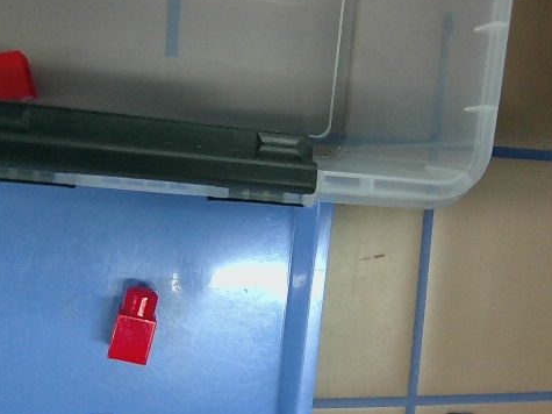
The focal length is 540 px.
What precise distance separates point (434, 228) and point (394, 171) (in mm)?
207

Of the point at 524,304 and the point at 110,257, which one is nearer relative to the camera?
the point at 110,257

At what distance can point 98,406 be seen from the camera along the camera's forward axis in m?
0.436

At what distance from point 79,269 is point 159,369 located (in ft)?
0.355

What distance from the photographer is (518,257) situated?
0.522 meters

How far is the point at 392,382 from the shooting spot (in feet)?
1.646

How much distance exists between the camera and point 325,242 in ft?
1.464

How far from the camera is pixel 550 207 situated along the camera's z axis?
0.526 m

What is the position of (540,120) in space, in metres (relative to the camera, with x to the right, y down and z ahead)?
(0.243, -0.079, 0.513)

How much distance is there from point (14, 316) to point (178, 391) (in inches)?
5.83

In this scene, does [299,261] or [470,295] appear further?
[470,295]

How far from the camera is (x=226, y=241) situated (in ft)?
1.480

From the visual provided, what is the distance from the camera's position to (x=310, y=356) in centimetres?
45.4

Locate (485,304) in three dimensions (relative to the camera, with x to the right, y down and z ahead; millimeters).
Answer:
(197, 92, 518)

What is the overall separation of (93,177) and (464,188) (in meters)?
0.203

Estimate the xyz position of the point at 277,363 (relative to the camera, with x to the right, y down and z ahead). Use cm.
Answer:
(0.1, 13.8, 47.1)

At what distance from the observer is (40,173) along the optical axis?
0.263 m

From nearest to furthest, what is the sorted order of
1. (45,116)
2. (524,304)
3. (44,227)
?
(45,116) → (44,227) → (524,304)

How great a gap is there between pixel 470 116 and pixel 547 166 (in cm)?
24.7

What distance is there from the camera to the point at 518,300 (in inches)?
20.75

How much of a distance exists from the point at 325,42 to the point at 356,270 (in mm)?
198

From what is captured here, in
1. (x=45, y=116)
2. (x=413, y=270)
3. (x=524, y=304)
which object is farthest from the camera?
(x=524, y=304)

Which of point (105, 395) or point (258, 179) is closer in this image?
point (258, 179)
